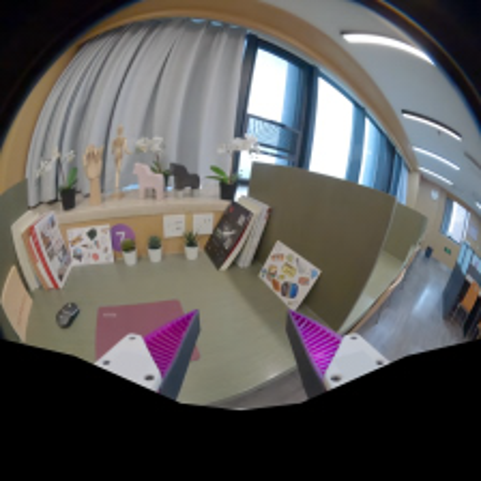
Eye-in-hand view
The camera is 39.6 cm above the work surface.
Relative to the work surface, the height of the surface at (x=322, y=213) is 28.9 cm.
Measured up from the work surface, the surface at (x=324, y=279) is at 12.0 cm.
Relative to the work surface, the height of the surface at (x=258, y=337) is 0.0 cm.
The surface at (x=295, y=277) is 8.0 cm above the work surface.
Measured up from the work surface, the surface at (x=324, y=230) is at 24.7 cm.
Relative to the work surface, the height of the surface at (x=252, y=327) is 0.0 cm.
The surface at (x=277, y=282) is 2.8 cm above the work surface.
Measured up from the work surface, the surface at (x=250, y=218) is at 19.8 cm.
